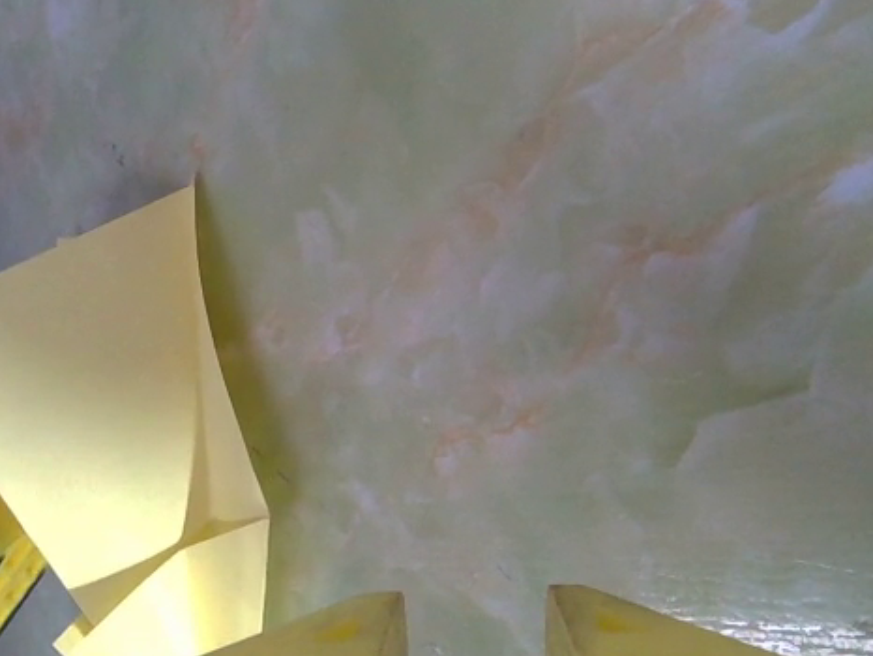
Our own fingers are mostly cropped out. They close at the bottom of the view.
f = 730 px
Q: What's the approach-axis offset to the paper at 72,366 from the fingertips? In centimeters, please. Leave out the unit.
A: 11.1
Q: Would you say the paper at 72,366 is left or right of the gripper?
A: left
